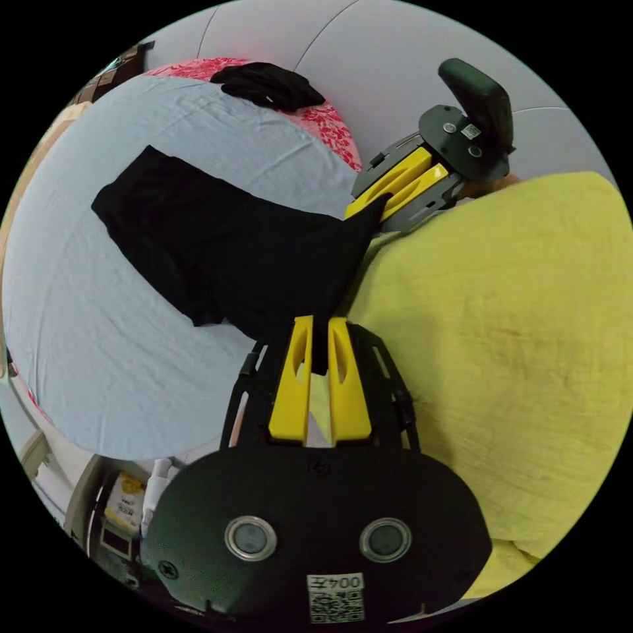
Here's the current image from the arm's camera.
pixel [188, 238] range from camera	24.9 centimeters.
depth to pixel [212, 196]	25.5 centimeters.
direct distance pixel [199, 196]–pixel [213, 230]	7.8 centimeters.
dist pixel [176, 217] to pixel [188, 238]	5.1 centimeters.
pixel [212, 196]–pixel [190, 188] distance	4.8 centimeters.
